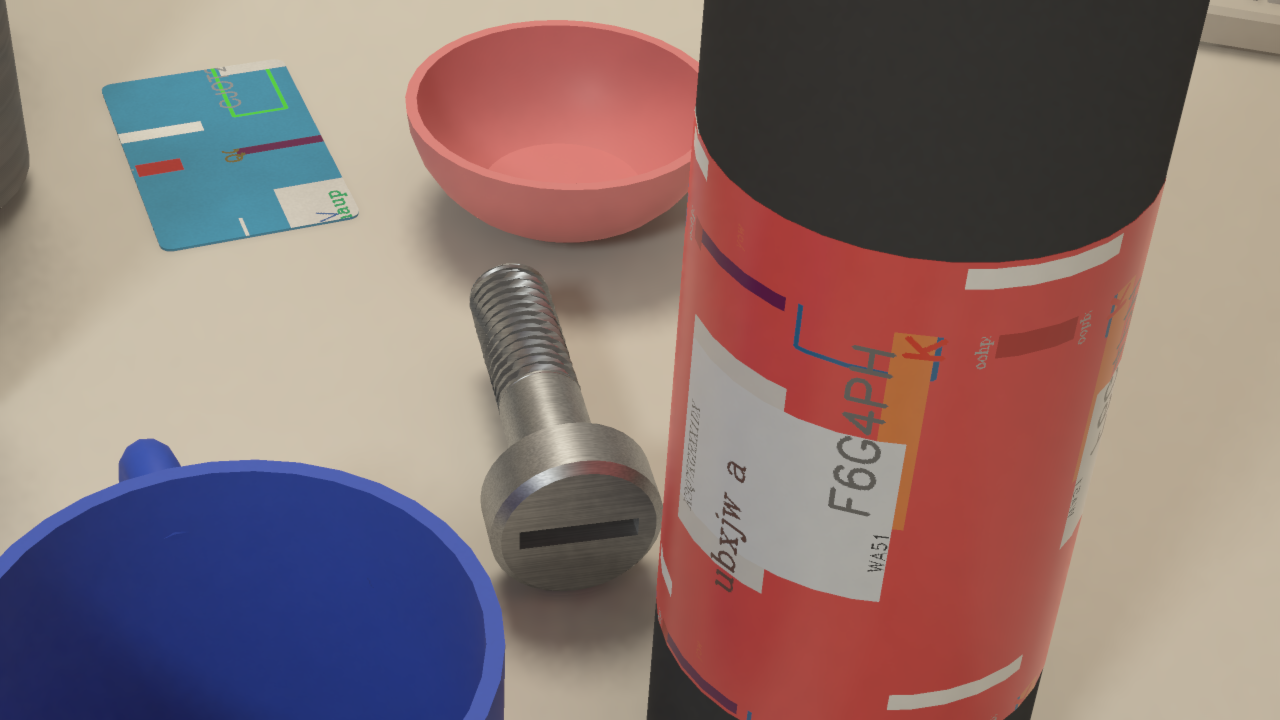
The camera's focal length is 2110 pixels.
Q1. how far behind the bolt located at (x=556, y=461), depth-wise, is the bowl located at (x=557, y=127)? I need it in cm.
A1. 15.7

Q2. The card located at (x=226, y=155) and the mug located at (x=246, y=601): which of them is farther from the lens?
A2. card

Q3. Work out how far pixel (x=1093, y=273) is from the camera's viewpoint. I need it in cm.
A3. 32.0

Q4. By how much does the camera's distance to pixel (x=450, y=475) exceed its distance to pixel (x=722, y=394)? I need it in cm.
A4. 14.4

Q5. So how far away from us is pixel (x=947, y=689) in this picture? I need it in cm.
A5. 37.0

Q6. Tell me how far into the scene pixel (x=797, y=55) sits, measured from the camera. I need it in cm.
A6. 29.9

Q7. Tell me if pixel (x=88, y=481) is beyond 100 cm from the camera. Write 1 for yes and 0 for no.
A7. 0

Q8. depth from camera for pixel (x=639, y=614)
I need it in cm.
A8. 45.9

